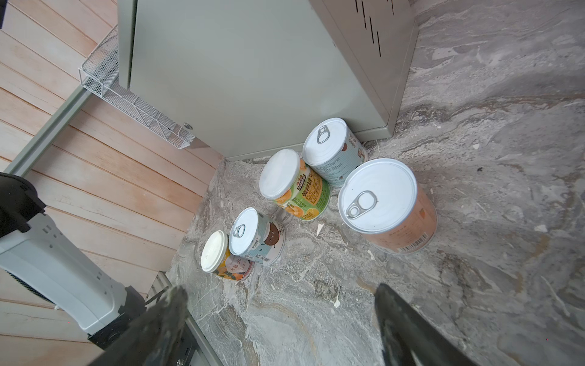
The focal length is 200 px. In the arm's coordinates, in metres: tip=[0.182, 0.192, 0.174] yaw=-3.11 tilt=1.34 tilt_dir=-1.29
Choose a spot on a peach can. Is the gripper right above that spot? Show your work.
Peach can: at (387, 209)
Going straight down, the gripper lands at: (408, 338)
Gap right in the picture ≈ 0.038 m (measured parallel to the ground, though from here the point appears left of the landing spot)
Gap up in the picture ≈ 0.079 m
Picture right, in the arm's axes = (cos(yaw), sin(yaw)) = (cos(-3.11), sin(-3.11)) = (-1.000, -0.032)
Picture up, in the arm's axes = (-sin(yaw), cos(yaw)) = (0.032, -1.000)
Move = gap right × picture right + gap up × picture up = 0.038 × (-1.000, -0.032) + 0.079 × (0.032, -1.000) = (-0.035, -0.080) m
New position = tip + move = (0.182, 0.192) + (-0.035, -0.080) = (0.147, 0.112) m
Length of the move = √((-0.035)² + (-0.080)²) = 0.087 m
Lined up (within 0.02 m)? 0.087 ≥ 0.02, so no
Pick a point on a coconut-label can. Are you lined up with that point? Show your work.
Coconut-label can: at (334, 153)
Going straight down, the gripper lands at: (408, 338)
Gap right in the picture ≈ 0.006 m (measured parallel to the ground, though from here the point appears left of the landing spot)
Gap up in the picture ≈ 0.179 m
Picture right, in the arm's axes = (cos(yaw), sin(yaw)) = (cos(-3.11), sin(-3.11)) = (-1.000, -0.032)
Picture up, in the arm's axes = (-sin(yaw), cos(yaw)) = (0.032, -1.000)
Move = gap right × picture right + gap up × picture up = 0.006 × (-1.000, -0.032) + 0.179 × (0.032, -1.000) = (0.000, -0.179) m
New position = tip + move = (0.182, 0.192) + (0.000, -0.179) = (0.182, 0.013) m
Length of the move = √(0.000² + (-0.179)²) = 0.179 m
Lined up (within 0.02 m)? 0.179 ≥ 0.02, so no
